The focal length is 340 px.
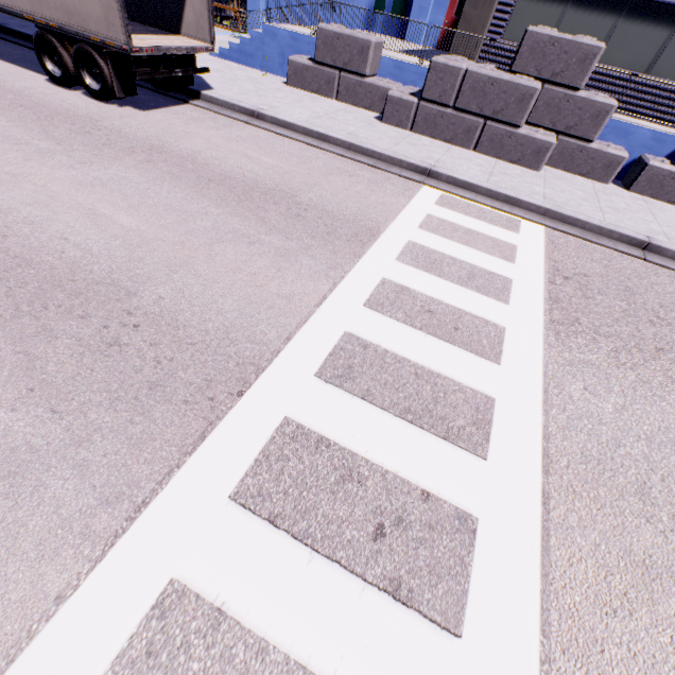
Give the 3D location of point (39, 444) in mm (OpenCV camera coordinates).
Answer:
(-2345, 840, 2662)

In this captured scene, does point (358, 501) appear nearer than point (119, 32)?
Yes

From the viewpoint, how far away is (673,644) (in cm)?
246

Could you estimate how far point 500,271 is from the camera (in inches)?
231

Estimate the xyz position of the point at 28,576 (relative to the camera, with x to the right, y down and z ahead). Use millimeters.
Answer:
(-1934, 1495, 2113)

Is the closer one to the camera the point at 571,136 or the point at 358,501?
the point at 358,501

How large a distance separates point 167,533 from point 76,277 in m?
3.25

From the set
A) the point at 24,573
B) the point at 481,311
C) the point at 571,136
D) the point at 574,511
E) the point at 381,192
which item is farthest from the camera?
the point at 571,136

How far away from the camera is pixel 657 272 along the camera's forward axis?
22.8 ft

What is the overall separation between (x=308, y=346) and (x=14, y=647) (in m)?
2.96

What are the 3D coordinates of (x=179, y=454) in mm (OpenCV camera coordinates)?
(-1301, 966, 2791)

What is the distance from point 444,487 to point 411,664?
4.00 ft

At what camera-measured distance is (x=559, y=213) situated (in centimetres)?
771

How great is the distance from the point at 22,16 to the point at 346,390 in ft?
38.2

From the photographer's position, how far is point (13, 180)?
524 centimetres

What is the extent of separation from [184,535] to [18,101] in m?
10.3

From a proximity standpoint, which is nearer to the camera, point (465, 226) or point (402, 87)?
point (465, 226)

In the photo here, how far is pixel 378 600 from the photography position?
7.68ft

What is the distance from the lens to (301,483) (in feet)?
9.18

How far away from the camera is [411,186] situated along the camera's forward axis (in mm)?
7988

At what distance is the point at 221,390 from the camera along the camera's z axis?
10.8ft

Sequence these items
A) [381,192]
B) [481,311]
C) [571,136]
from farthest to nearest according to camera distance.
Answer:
[571,136] → [381,192] → [481,311]

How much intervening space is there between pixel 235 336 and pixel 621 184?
12707 mm
